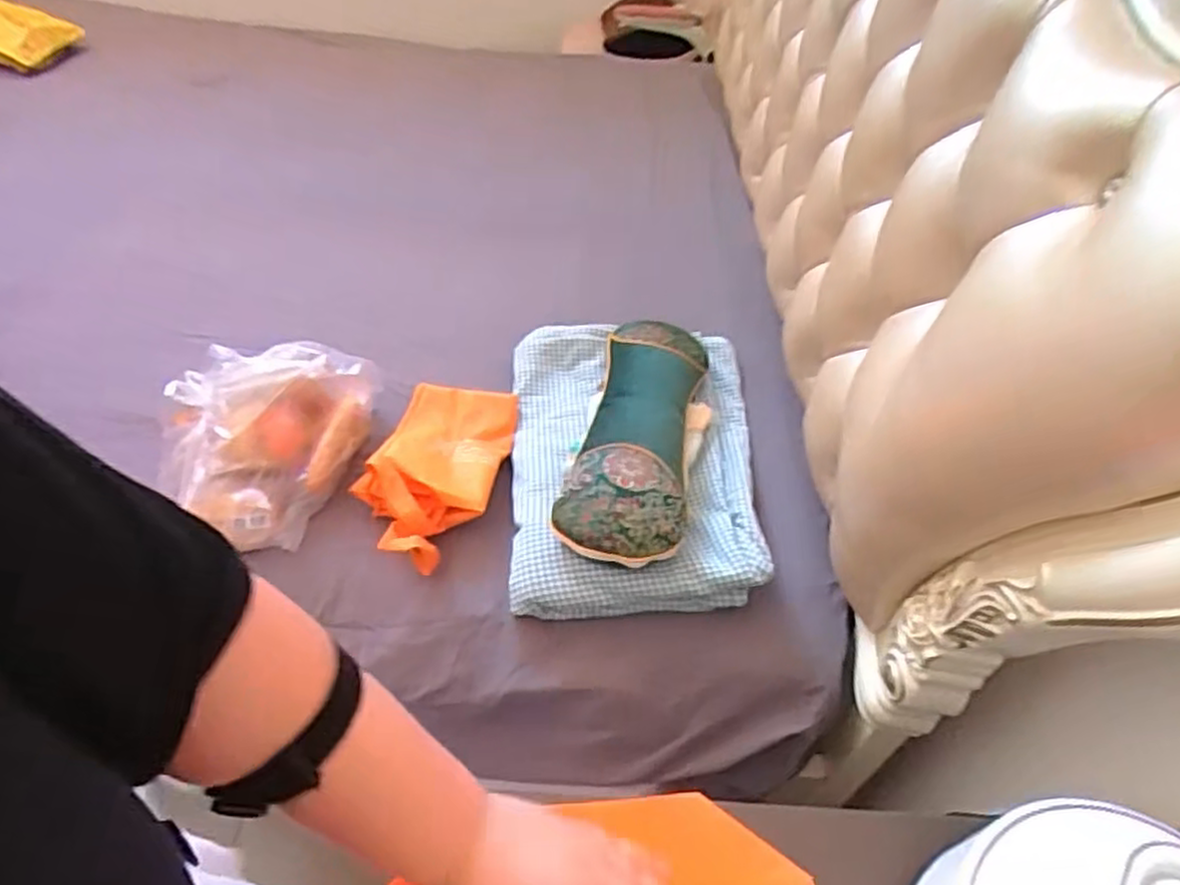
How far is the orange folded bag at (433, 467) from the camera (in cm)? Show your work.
Edges: (482, 390), (385, 551)
Physical size ≈ 23.7 cm
Size in pixels = √((482 − 385)² + (551 − 390)²) = 188 px
Focal length ≈ 740 px
Depth = focal length × physical size ÷ size in pixels = 740 × 23.7 ÷ 188 = 93.3 cm
